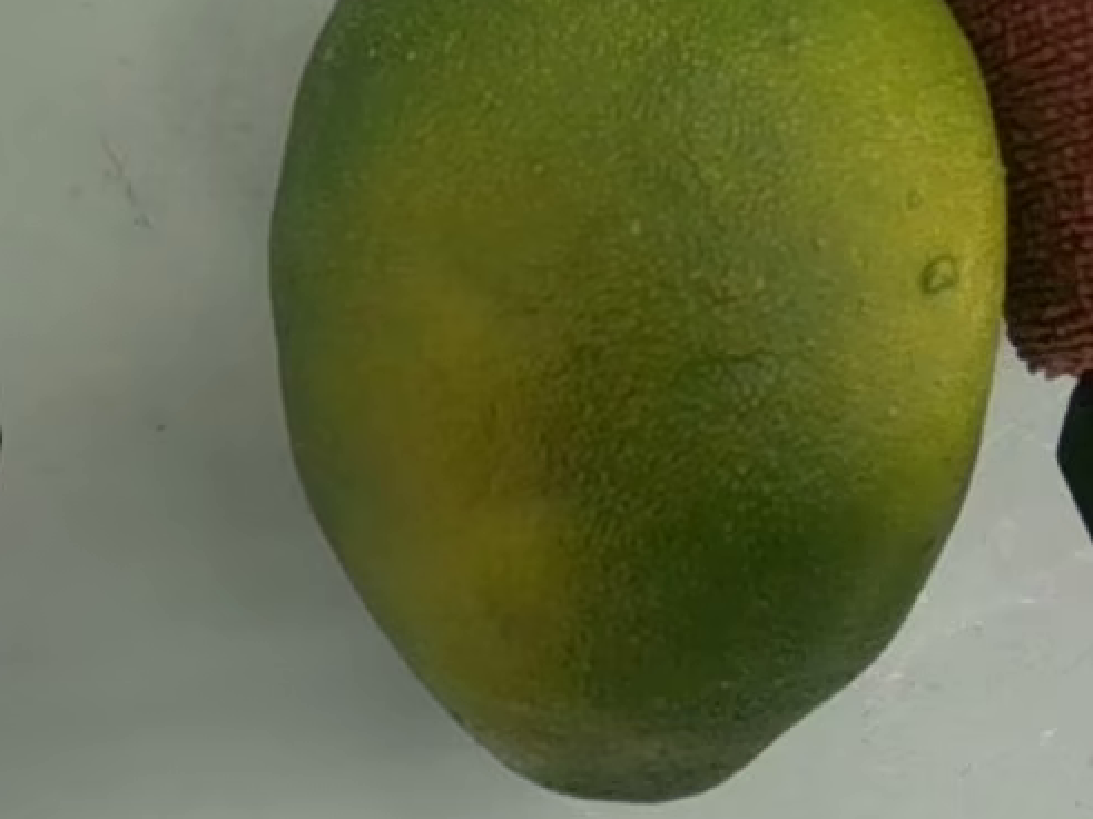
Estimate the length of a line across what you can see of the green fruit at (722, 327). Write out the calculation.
Actual size ~ 5.8 cm
Opposite edges: (273, 240), (990, 379)
Size in pixels = sqrt((990 - 273)**2 + (379 - 240)**2) = 730 px
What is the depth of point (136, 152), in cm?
16.5
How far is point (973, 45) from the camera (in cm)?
12.4
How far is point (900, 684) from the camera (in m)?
0.171
